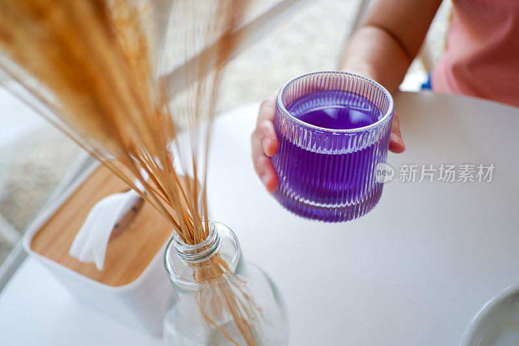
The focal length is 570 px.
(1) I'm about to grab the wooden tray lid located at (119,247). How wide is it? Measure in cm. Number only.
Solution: 10.3
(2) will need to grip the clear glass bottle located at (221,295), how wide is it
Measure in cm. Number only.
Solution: 10.5
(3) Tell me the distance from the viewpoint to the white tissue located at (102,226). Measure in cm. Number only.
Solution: 48.2
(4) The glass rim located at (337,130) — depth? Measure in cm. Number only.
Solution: 41.9
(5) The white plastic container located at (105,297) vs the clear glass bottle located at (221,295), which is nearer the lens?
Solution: clear glass bottle
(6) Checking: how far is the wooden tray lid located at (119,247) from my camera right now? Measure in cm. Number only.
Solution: 48.1
